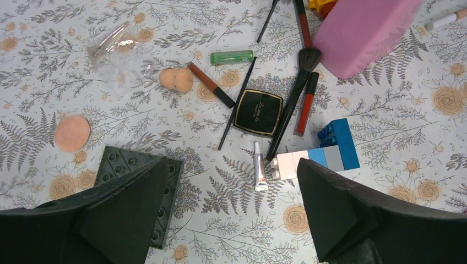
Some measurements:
The small silver tube at <259, 173> is offset from the green tube at <231, 56>, in the camera's directions, by 4.1 cm right, 18.1 cm down and 3.3 cm back.
The horizontal direction the green tube at <231, 56> must move in the image to reach the red gloss stick at <306, 105> is right.
Which way the black-handled brush at <294, 93> moves to reach the peach sponge at <177, 80>, left or right in the image: left.
